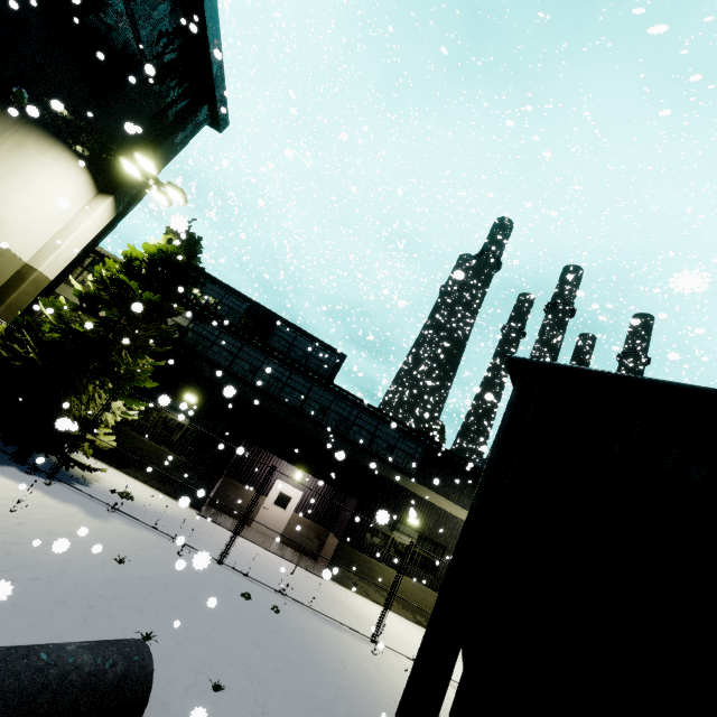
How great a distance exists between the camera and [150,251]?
12922mm

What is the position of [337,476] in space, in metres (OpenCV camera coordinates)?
(-0.98, 5.58, 16.94)

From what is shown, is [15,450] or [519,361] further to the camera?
[15,450]

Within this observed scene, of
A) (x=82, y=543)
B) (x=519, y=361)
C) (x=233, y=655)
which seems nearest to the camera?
(x=519, y=361)

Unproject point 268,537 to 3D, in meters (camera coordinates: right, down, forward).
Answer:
(-4.34, 8.61, 17.27)

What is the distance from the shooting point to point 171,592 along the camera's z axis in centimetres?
766

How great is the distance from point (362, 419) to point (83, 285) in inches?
563

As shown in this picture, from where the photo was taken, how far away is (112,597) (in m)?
6.39

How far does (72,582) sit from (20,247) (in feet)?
37.9

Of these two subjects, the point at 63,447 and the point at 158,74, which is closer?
the point at 63,447

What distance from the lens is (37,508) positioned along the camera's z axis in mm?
8117

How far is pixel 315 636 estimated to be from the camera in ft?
30.5

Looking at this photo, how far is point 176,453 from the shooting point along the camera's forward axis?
15.5 meters

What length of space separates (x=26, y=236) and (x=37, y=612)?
40.3 feet

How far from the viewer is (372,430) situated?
18.0 metres

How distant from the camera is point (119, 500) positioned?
37.6 ft

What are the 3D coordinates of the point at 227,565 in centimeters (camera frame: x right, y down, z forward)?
(-388, 614, 1066)

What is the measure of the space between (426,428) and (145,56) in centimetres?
3636

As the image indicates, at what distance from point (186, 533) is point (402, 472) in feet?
32.4

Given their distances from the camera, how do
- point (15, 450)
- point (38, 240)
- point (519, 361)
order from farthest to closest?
point (38, 240) > point (15, 450) > point (519, 361)

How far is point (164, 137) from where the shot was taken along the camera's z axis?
1500 centimetres

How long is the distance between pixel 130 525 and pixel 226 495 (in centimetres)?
769
